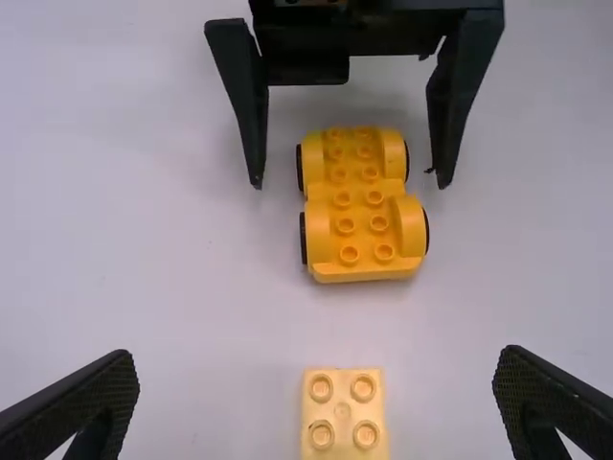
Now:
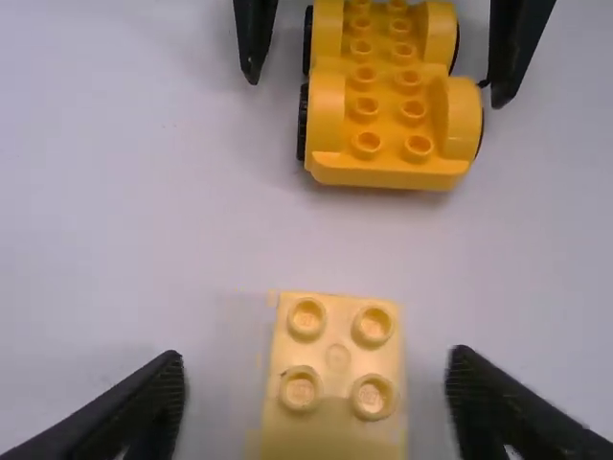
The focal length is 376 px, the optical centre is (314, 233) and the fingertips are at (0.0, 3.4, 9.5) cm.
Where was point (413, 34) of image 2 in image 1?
[375, 157]
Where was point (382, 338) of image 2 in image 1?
[369, 395]
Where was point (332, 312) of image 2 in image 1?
[336, 381]
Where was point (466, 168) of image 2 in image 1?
[421, 261]
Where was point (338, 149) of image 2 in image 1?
[330, 261]
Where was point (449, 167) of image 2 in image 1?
[408, 263]
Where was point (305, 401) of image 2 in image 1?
[324, 441]
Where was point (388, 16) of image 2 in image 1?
[356, 142]
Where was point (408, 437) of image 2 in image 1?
[390, 457]
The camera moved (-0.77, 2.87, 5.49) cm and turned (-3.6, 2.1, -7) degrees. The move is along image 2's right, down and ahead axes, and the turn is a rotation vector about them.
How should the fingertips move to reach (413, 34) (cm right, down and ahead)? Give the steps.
Match in image 1: (375, 157)
Lens distortion: small
Without the rotation = (375, 157) rotated by (3.6, -2.1, 7) degrees = (372, 140)
Disparity in y = 140 − 34 = 106 px
Pixels from centre = 140 − 233 = -93 px
Depth = (focal length × move down − pixels from centre × move ahead) ÷ disparity = (376 × 2.87 − (-93) × 5.49) ÷ 106 = (1079.12 − (-510.57)) ÷ 106 = 1589.69 ÷ 106 = 15.0 cm
Right of the camera = (x − centre x) × depth ÷ focal length = (413 − 314) × 15.0 ÷ 376 = 3.9 cm
Down from the camera = (y − centre y) × depth ÷ focal length = (34 − 233) × 15.0 ÷ 376 = -7.9 cm
From the fingertips = (right, down, depth) − fingertips = (3.9, -7.9, 15.0) − (0.0, 3.4, 9.5) = (3.9, -11.3, 5.5) cm
Between the fingers? no
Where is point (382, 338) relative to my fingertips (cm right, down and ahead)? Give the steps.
Match in image 1: (369, 395)
Lens distortion: small
Without the rotation = (369, 395) rotated by (3.6, -2.1, 7) degrees = (336, 372)
Disparity in x = 336 − 382 = -46 px
Pixels from centre = 336 − 314 = 22 px
Depth = (focal length × move right − pixels from centre × move ahead) ÷ disparity = (376 × (-0.77) − 22 × 5.49) ÷ (-46) = (-289.52 − 120.78) ÷ (-46) = -410.3 ÷ (-46) = 8.9 cm
Right of the camera = (x − centre x) × depth ÷ focal length = (382 − 314) × 8.9 ÷ 376 = 1.6 cm
Down from the camera = (y − centre y) × depth ÷ focal length = (338 − 233) × 8.9 ÷ 376 = 2.5 cm
From the fingertips = (right, down, depth) − fingertips = (1.6, 2.5, 8.9) − (0.0, 3.4, 9.5) = (1.6, -0.9, -0.6) cm
Between the fingers? maybe
